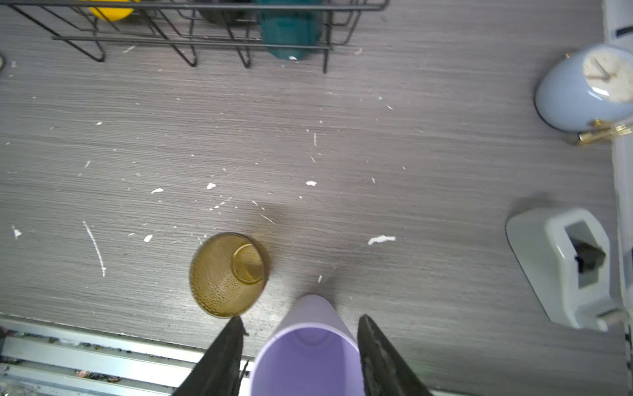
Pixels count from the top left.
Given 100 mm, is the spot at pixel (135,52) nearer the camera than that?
No
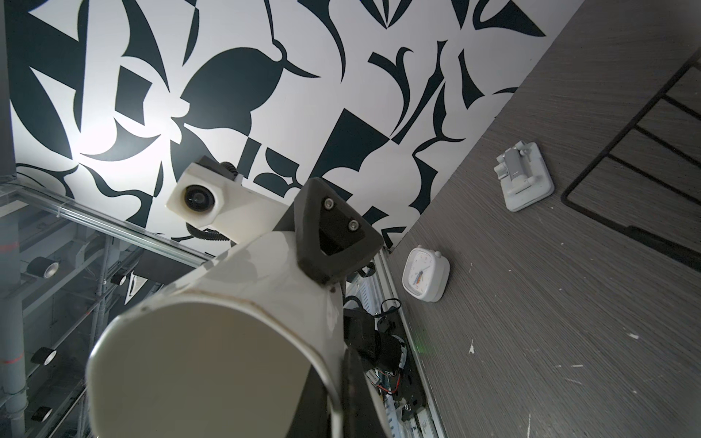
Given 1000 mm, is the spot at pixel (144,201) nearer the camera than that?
Yes
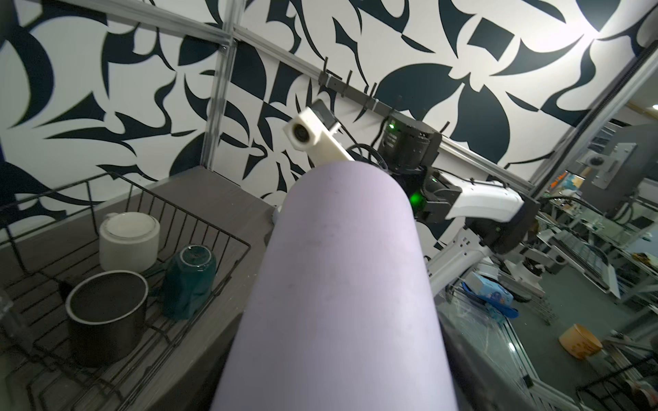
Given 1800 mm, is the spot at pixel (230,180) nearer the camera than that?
Yes
